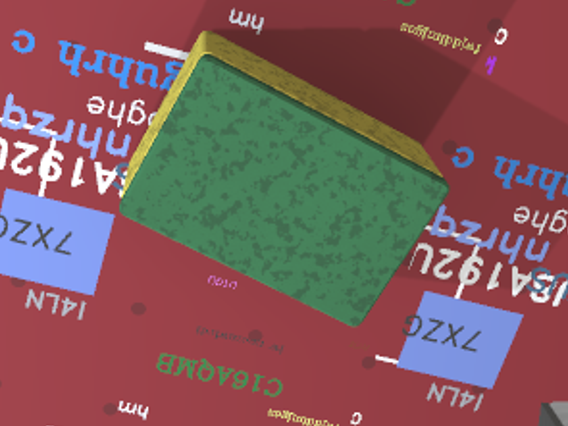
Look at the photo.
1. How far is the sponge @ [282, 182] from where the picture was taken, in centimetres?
About 27.6 centimetres
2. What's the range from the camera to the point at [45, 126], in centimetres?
About 30.3 centimetres
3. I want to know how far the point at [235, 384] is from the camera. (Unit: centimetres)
About 35.2 centimetres
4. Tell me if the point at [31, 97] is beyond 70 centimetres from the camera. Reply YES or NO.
NO
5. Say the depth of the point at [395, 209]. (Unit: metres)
About 0.282 metres
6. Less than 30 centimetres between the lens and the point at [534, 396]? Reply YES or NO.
NO
